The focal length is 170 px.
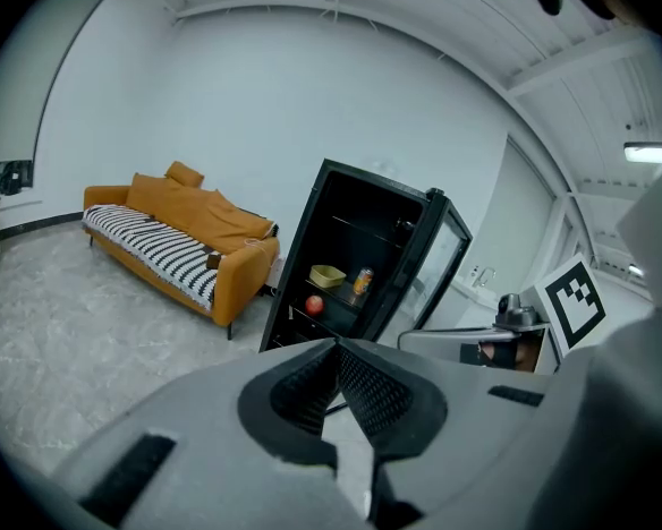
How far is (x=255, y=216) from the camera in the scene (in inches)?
44.74

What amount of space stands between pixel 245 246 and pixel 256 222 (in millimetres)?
255

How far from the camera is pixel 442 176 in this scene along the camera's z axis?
1.063 m

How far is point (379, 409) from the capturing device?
65 millimetres

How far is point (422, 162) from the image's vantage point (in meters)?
1.018

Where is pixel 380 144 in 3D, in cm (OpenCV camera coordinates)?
(33.1, -81.4, 97.7)

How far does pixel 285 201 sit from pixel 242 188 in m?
0.375

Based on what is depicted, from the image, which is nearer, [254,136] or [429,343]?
[429,343]

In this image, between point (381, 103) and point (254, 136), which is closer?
point (381, 103)

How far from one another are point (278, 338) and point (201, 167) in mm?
1492

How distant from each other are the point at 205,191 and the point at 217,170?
0.770ft

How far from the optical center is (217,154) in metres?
1.087

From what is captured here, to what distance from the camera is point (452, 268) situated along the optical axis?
0.626m

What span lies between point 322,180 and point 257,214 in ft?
2.864

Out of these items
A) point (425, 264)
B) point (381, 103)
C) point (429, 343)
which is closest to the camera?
point (429, 343)

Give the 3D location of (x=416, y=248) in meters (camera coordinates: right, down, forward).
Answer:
(0.224, -0.042, 0.419)

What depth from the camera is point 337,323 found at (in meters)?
0.748

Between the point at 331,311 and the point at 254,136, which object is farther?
the point at 254,136

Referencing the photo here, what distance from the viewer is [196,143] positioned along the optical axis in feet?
3.452

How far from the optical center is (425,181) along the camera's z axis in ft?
3.502

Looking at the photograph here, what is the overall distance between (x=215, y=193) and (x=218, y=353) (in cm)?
107.7

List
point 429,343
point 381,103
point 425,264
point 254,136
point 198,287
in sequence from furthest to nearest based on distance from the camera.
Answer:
point 254,136 → point 381,103 → point 198,287 → point 425,264 → point 429,343

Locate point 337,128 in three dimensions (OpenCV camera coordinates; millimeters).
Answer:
(39, -926, 966)
